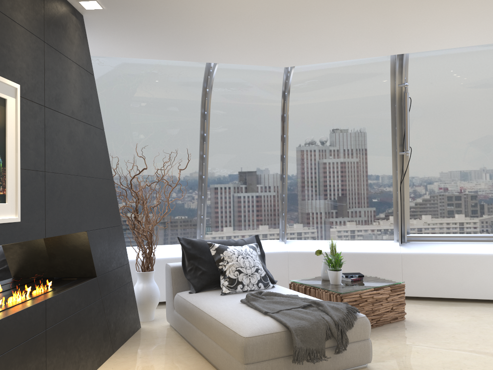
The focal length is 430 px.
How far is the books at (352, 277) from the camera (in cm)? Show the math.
Edge pixels: (341, 277), (363, 277)
Physical size ≈ 25.9 cm
Size in pixels = 363 - 341 = 22 px
Distance = focal length · physical size / size in pixels = 430 · 25.9 / 22 = 506.2 cm
